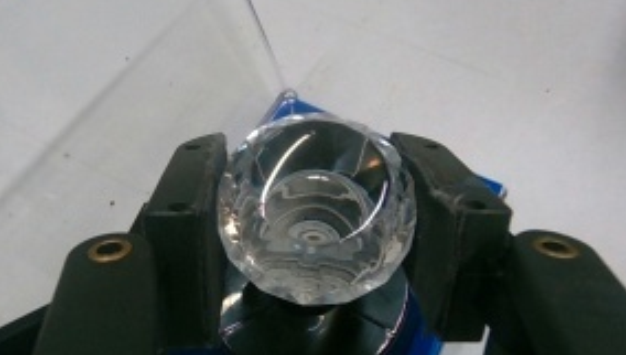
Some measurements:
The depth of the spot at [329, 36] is 222 mm.
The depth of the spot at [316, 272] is 86 mm.
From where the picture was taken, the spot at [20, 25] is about 216 mm away.
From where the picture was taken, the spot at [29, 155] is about 178 mm away.
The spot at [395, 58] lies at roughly 217 mm from the camera.
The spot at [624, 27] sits 235 mm from the camera.
